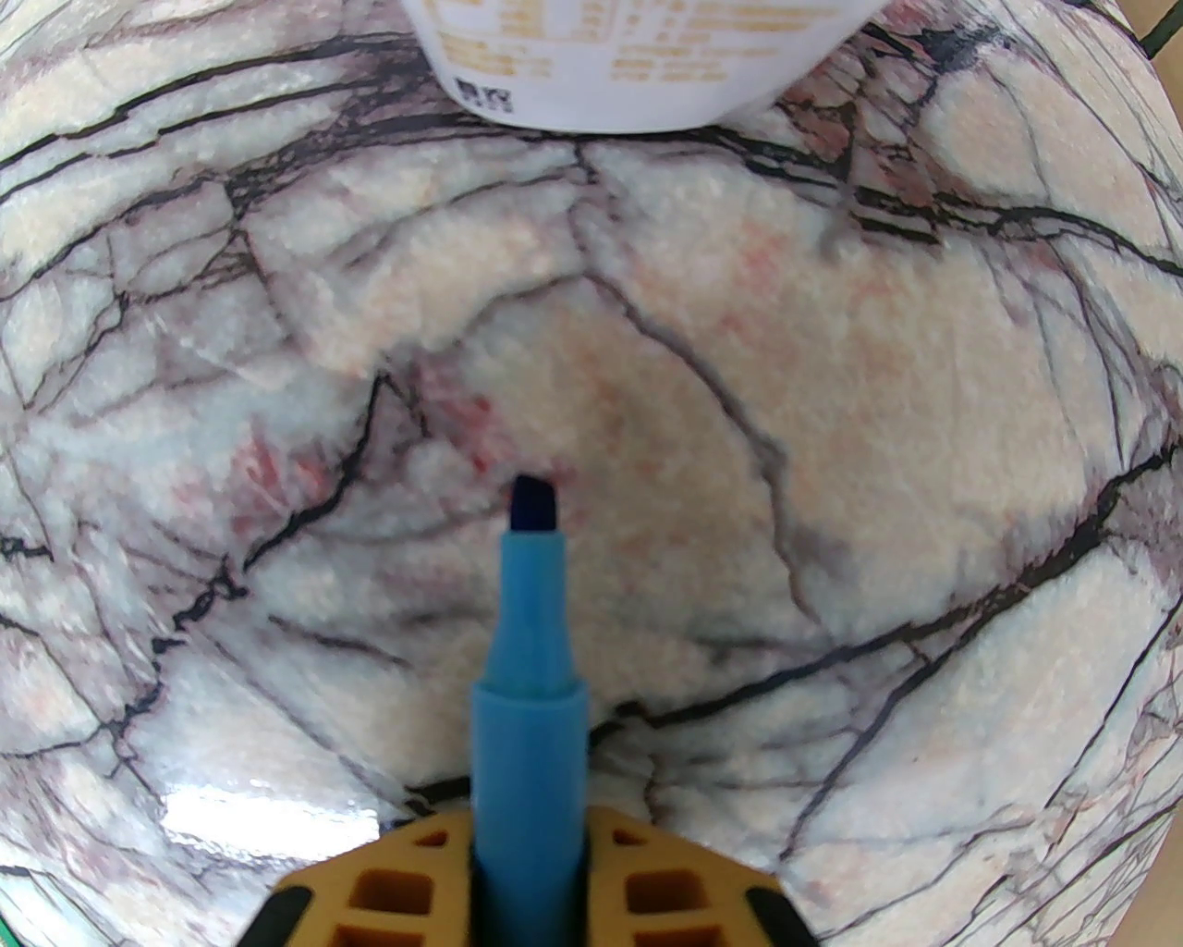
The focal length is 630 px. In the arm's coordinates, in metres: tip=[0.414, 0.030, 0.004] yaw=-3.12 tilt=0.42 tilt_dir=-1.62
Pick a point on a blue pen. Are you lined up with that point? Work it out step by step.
Blue pen: pixel (531, 695)
Where the gripper would land: (546, 787)
Error right in the picture ≈ -0.002 m
Error up in the picture ≈ 0.026 m
Picture right, in the arm's axes = (cos(yaw), sin(yaw)) = (cos(-3.12), sin(-3.12)) = (-1.000, -0.022)
Picture up, in the arm's axes = (-sin(yaw), cos(yaw)) = (0.022, -1.000)
Move = error right × picture right + error up × picture up = -0.002 × (-1.000, -0.022) + 0.026 × (0.022, -1.000) = (0.003, -0.026) m
Goal = tip + move = (0.414, 0.030) + (0.003, -0.026) = (0.417, 0.004) m
Distance to move = √(0.003² + (-0.026)²) = 0.026 m
Lined up (within 0.02 m)? 0.026 ≥ 0.02, so no
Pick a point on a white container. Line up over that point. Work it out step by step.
White container: pixel (597, 67)
Where the gripper would land: (546, 787)
Error right in the picture ≈ 0.006 m
Error up in the picture ≈ 0.103 m
Picture right, in the arm's axes = (cos(yaw), sin(yaw)) = (cos(-3.12), sin(-3.12)) = (-1.000, -0.022)
Picture up, in the arm's axes = (-sin(yaw), cos(yaw)) = (0.022, -1.000)
Move = error right × picture right + error up × picture up = 0.006 × (-1.000, -0.022) + 0.103 × (0.022, -1.000) = (-0.004, -0.103) m
Goal = tip + move = (0.414, 0.030) + (-0.004, -0.103) = (0.410, -0.073) m
Distance to move = √((-0.004)² + (-0.103)²) = 0.103 m
Lined up before moving (within 0.02 m)? 0.103 ≥ 0.02, so no
